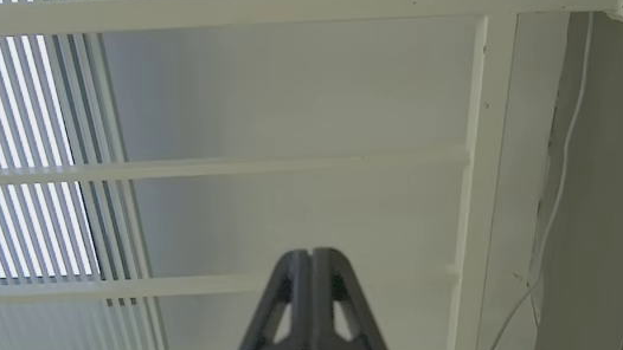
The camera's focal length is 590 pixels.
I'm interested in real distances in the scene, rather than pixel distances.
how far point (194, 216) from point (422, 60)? 50.4 cm
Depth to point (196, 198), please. 109.0 cm
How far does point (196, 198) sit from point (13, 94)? 35.6 cm
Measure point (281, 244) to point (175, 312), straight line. 25.9 cm
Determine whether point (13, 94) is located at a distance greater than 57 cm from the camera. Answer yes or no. yes
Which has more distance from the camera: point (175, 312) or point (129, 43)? point (175, 312)
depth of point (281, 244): 112.6 cm
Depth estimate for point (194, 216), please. 110.4 cm
